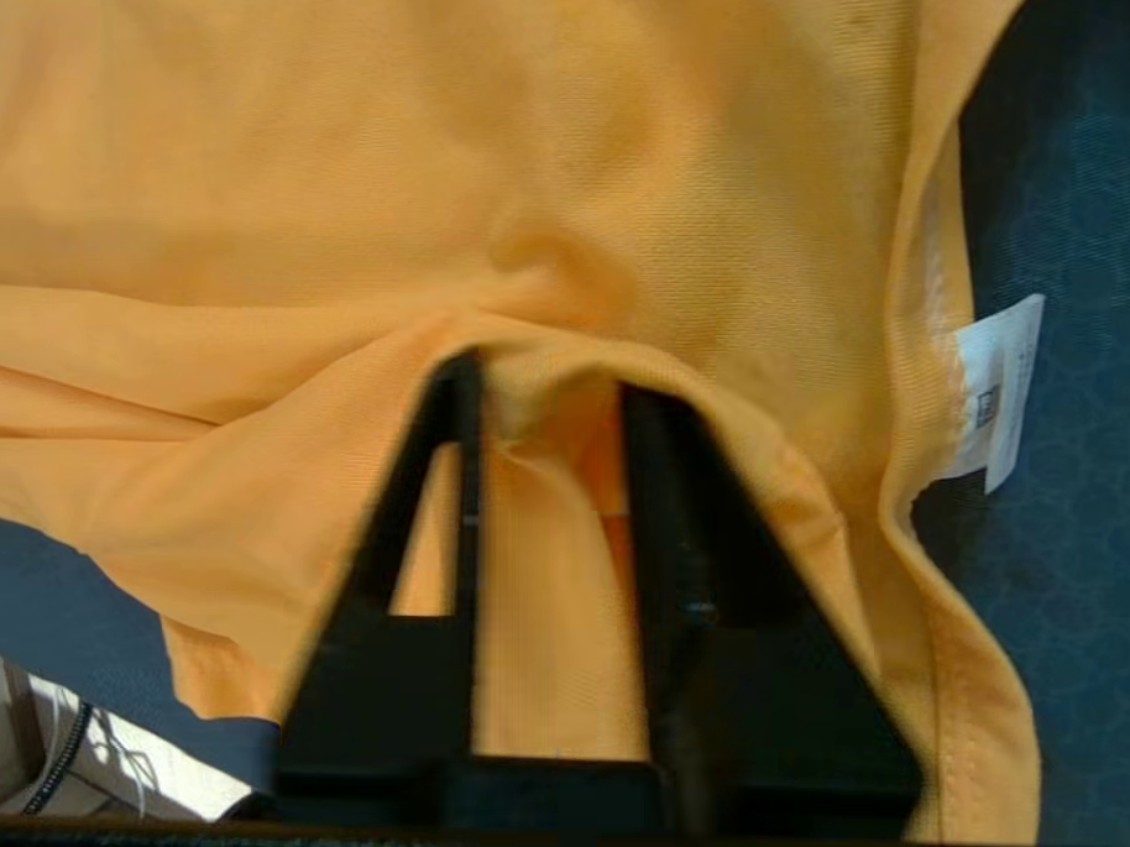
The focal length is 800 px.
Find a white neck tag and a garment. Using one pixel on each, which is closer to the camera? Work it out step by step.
White neck tag: pixel (995, 388), depth ≈ 11.2 cm
Garment: pixel (304, 142), depth ≈ 15.1 cm
Compare the depths: 11.2 < 15.1
Answer: white neck tag
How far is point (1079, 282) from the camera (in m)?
0.106
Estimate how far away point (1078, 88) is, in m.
0.101
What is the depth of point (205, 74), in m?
0.157
